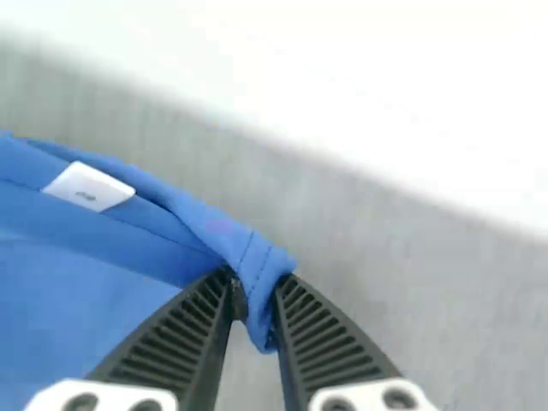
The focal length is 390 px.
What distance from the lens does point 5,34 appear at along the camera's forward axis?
251 millimetres

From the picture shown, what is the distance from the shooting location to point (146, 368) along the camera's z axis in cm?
8.3
